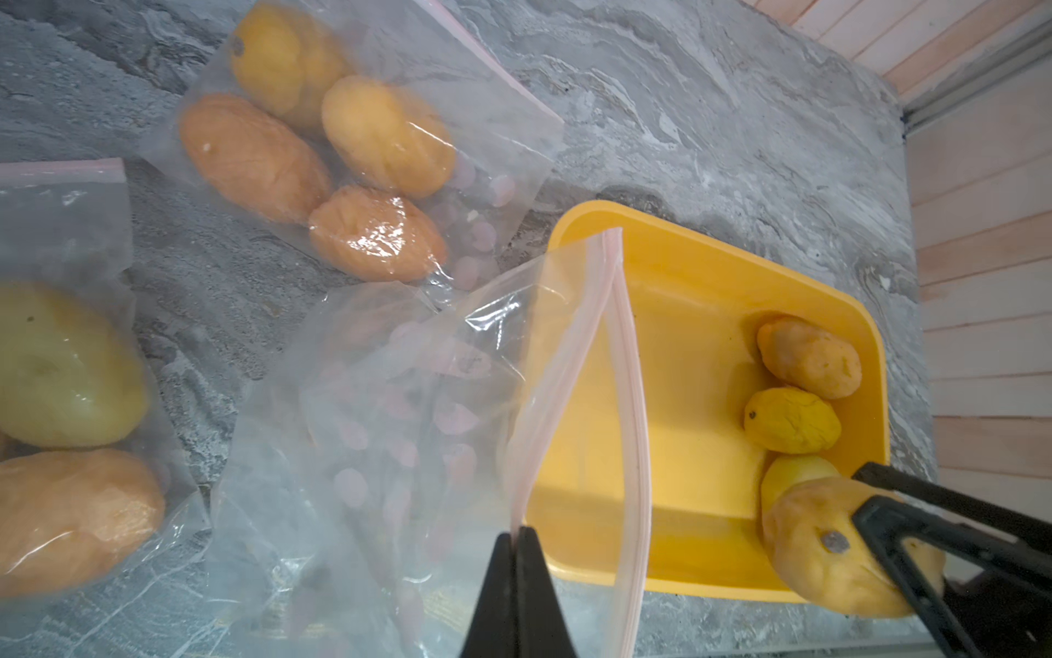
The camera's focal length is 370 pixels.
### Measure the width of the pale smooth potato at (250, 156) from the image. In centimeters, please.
About 5.6 centimeters across.

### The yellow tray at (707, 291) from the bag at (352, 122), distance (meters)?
Around 0.329 meters, point to point.

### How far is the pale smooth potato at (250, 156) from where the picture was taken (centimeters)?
About 22.1 centimeters from the camera.

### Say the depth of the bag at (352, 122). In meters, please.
About 0.220 meters from the camera.

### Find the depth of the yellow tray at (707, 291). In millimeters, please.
Estimated at 363 millimeters.

